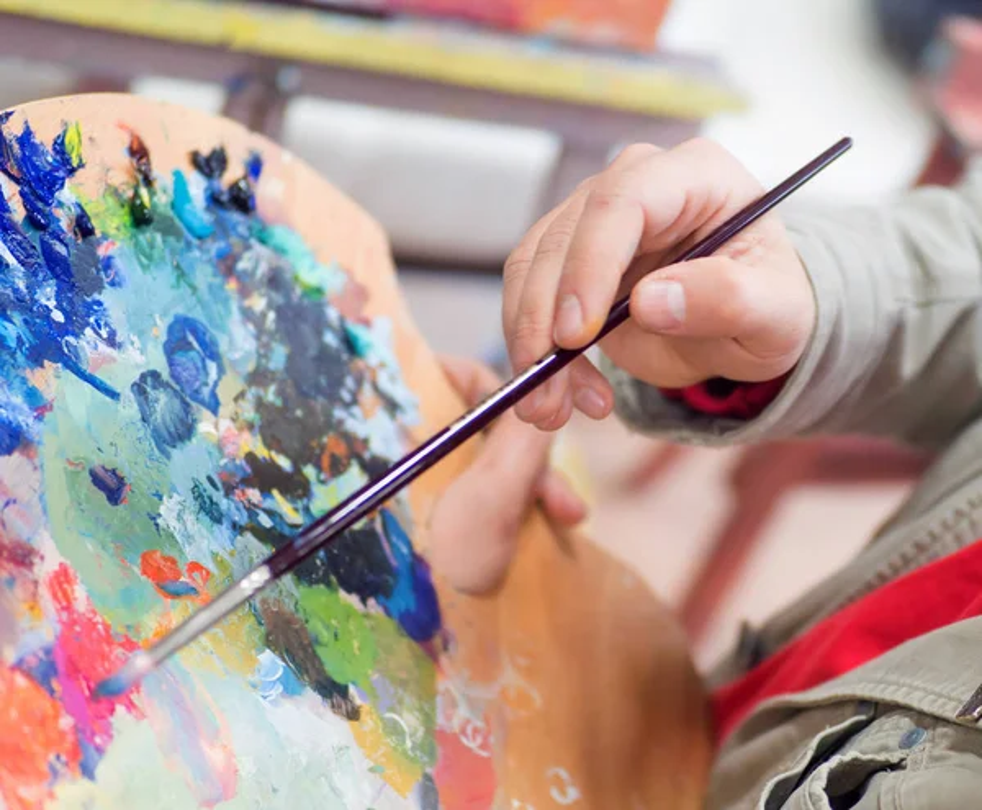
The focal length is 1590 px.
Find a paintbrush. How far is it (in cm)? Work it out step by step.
Location: (424, 452)
Opposite edges: (103, 694), (850, 144)
Span in pixels = sqrt((850 - 103)^2 + (694 - 144)^2) = 928 px
Actual span: about 27.0 cm
Distance = focal length * actual span / span in pixels = 1590 * 27.0 / 928 = 46.3 cm
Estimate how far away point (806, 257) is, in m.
0.554
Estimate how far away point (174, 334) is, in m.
0.507
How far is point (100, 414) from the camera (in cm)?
47.2
